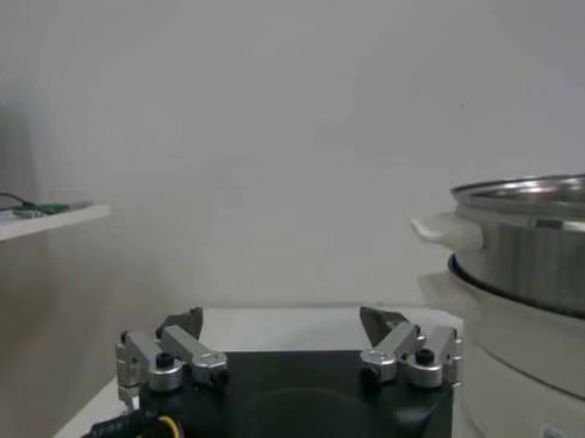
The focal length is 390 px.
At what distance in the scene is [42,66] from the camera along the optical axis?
0.74 meters

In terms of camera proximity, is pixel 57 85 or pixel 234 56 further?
pixel 57 85

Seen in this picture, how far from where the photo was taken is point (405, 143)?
0.66m

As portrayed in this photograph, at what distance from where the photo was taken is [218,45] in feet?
2.24

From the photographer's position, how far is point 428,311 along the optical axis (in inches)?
26.12

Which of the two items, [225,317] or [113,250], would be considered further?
[113,250]

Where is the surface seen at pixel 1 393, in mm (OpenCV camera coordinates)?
(-696, 417, 868)

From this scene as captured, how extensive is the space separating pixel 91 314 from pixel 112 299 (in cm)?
6.7

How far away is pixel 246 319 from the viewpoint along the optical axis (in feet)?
2.19

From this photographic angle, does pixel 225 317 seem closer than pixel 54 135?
Yes

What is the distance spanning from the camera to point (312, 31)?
657mm

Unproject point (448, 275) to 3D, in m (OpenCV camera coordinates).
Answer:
(0.143, 0.052, 0.376)

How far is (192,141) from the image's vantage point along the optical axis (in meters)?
0.71

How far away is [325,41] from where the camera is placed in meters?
0.66

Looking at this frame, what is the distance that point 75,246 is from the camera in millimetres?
781

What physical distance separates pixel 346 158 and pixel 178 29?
0.38 metres

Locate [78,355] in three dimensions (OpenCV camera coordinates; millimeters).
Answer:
(-472, 299, 817)

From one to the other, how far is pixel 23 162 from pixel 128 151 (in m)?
0.25

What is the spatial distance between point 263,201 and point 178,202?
0.549 feet

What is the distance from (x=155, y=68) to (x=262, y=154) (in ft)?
0.84

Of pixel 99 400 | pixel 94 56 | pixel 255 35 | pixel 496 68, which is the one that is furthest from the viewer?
pixel 94 56

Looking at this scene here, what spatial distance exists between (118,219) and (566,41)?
79.9 centimetres

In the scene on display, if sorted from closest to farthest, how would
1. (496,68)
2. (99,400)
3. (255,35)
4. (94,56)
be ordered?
1. (99,400)
2. (496,68)
3. (255,35)
4. (94,56)
